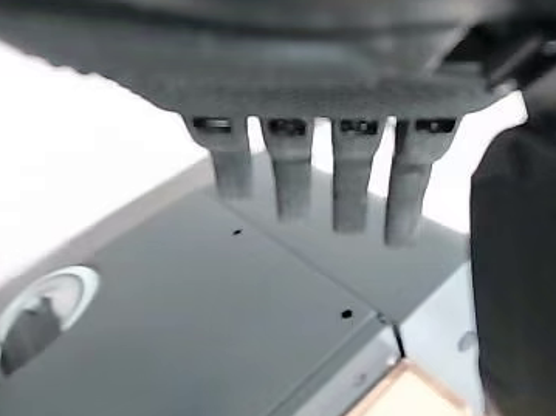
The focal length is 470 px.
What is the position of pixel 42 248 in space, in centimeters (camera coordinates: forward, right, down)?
(57.5, -27.4, 4.9)

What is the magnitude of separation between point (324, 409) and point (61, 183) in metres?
0.409

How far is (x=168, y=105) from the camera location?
0.269 feet

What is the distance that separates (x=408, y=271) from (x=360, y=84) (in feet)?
1.103

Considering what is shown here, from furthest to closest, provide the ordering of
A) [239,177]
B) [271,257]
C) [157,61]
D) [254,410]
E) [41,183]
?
[41,183], [271,257], [254,410], [239,177], [157,61]

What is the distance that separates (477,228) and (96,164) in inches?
22.36

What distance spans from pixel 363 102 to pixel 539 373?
0.050 m

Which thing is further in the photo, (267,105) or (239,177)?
(239,177)

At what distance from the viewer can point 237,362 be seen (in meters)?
0.360

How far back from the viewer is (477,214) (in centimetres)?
7.0

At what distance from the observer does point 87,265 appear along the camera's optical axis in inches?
21.59

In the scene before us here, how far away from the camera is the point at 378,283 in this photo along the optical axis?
1.256ft

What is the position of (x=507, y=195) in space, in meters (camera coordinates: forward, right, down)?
(0.064, 0.032, -0.002)

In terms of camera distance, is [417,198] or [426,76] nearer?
[426,76]

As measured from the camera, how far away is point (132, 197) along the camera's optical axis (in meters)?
0.616

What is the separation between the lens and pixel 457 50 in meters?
0.062

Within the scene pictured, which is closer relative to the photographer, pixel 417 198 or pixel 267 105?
pixel 267 105

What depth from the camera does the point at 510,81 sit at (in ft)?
0.204

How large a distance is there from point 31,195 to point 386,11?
577 mm

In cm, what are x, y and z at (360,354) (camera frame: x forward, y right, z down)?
(33.0, 6.0, 10.7)

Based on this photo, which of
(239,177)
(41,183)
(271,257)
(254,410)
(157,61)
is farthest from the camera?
(41,183)

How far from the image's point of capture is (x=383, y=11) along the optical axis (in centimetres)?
5.3
